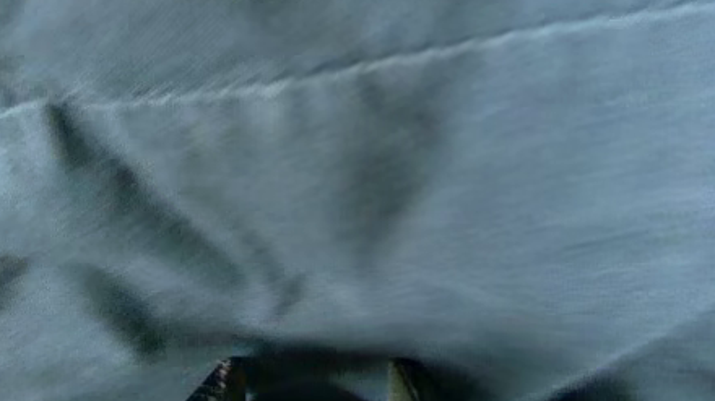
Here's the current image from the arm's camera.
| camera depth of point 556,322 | 3.3in |
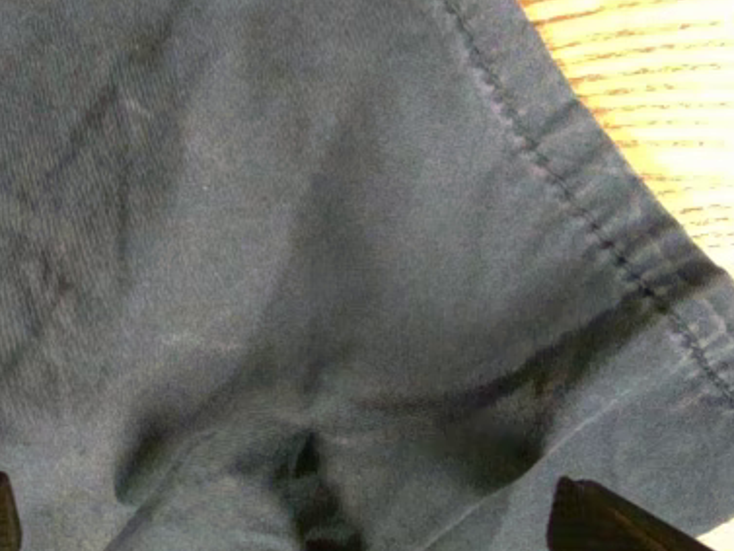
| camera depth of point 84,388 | 4.3in |
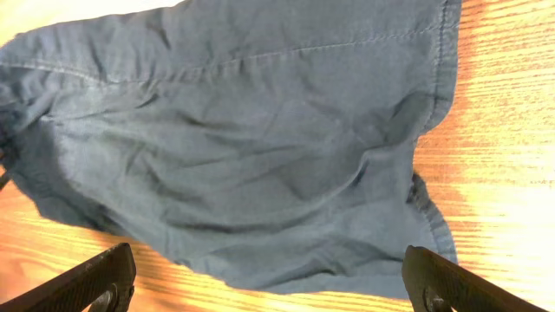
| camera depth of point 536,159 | 6.6in |
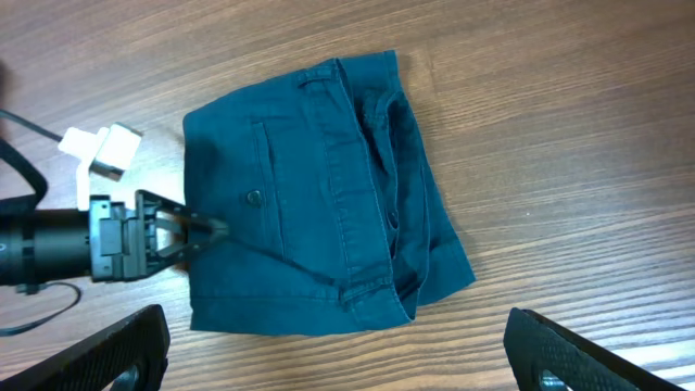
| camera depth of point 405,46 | 14.6in |
